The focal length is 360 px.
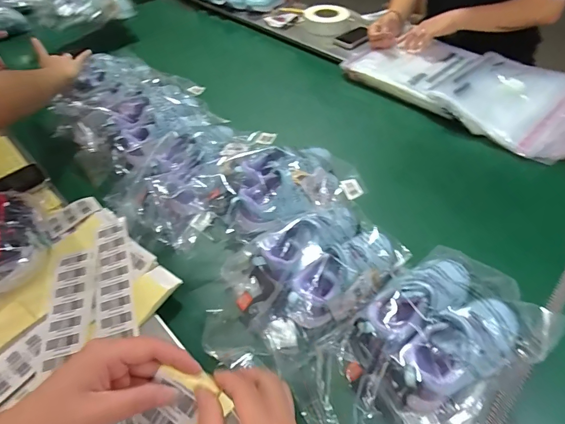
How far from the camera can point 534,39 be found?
3.155ft

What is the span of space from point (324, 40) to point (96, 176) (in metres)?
0.78

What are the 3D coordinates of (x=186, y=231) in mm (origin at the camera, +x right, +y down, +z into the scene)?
(-163, 32, 625)

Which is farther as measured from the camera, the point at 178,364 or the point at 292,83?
the point at 292,83

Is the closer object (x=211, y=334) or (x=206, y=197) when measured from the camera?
(x=211, y=334)

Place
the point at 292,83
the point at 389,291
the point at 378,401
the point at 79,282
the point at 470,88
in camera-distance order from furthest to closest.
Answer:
the point at 292,83 > the point at 470,88 > the point at 79,282 > the point at 389,291 > the point at 378,401

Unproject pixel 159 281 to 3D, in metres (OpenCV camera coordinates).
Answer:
(-0.178, 0.100, 0.538)

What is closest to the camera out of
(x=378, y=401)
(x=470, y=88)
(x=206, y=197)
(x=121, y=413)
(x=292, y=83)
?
(x=121, y=413)

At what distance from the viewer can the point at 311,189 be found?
1.985ft

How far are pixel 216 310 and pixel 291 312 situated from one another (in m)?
0.14

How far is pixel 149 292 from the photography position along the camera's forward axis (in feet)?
1.72

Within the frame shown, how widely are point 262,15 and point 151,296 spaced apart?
1.06 meters

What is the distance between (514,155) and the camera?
723 millimetres

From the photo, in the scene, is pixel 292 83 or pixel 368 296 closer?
pixel 368 296

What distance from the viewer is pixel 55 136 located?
0.83m

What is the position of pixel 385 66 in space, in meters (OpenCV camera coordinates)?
(0.265, -0.375, 0.901)

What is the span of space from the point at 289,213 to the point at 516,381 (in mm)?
384

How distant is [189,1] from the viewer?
54.54 inches

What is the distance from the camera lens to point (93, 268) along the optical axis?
55.1 cm

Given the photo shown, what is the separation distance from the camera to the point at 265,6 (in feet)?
4.00

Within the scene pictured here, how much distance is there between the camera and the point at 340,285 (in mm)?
489

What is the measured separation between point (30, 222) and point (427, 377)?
23.74 inches

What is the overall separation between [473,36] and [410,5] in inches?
9.55
